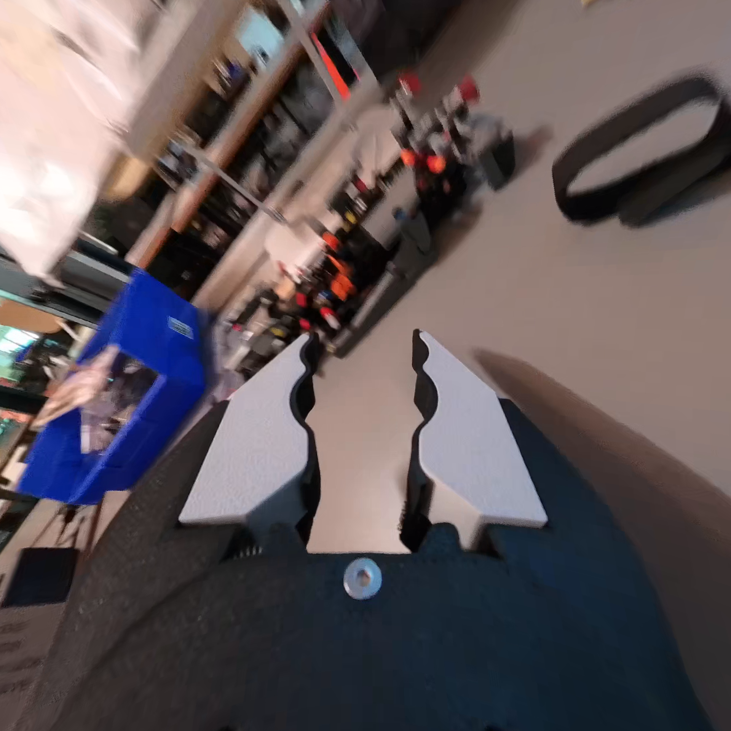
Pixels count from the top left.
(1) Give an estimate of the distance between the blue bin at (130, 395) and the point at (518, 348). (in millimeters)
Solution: 441 millimetres
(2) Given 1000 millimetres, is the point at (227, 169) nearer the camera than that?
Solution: no
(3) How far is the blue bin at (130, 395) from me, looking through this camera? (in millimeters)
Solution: 385 millimetres
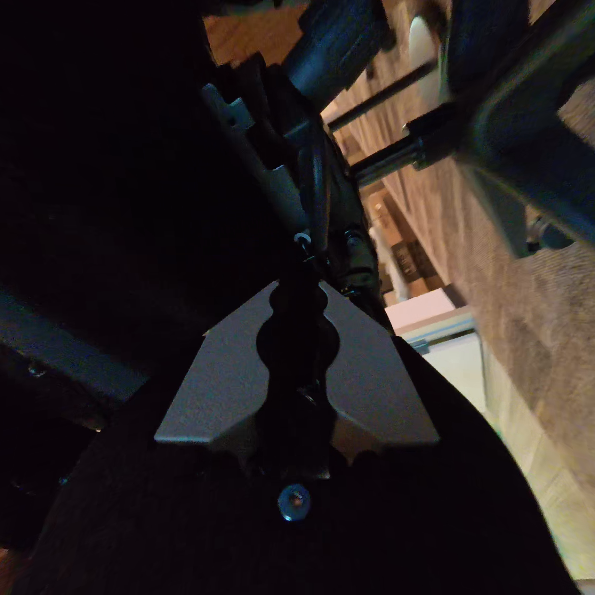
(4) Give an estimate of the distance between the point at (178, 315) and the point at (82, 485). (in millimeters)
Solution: 85 millimetres
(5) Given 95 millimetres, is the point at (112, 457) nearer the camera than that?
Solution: yes
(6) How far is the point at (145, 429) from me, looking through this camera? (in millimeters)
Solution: 64 millimetres
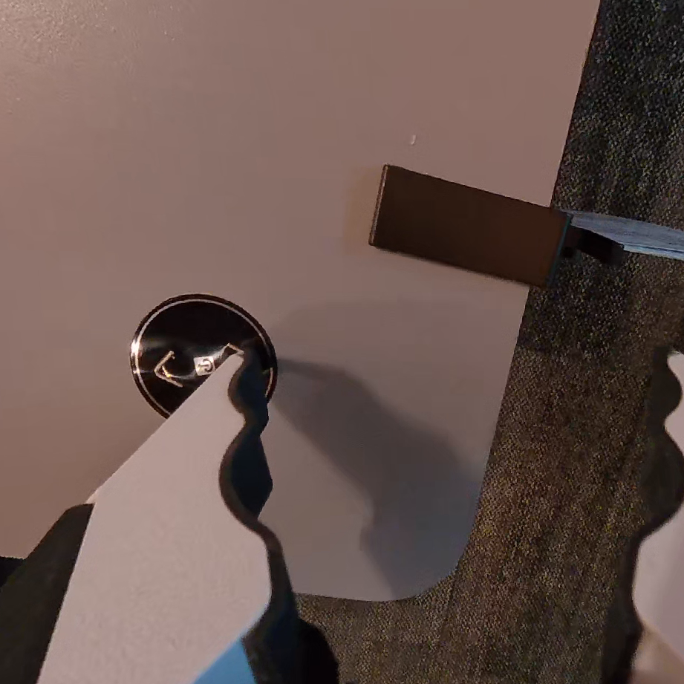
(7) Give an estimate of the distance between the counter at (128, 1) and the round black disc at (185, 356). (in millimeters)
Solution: 76 millimetres
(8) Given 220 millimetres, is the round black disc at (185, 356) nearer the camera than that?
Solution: yes
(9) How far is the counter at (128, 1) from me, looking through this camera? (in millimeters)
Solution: 143 millimetres
